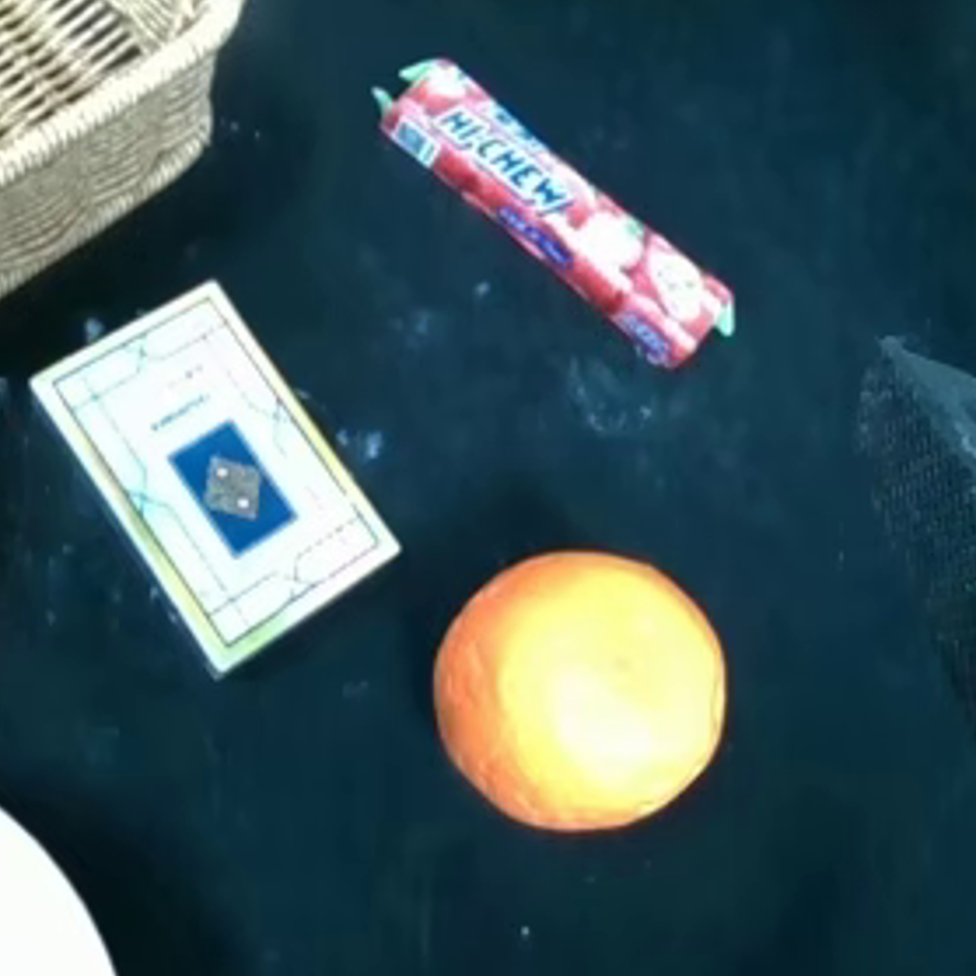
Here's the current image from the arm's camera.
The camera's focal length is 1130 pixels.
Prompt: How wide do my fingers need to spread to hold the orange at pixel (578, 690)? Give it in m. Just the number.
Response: 0.068

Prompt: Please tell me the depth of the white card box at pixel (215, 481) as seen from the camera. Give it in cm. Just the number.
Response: 30.9

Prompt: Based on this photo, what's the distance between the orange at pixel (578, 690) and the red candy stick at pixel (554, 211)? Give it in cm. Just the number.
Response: 16.0

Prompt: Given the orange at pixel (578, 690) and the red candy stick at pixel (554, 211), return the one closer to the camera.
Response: orange

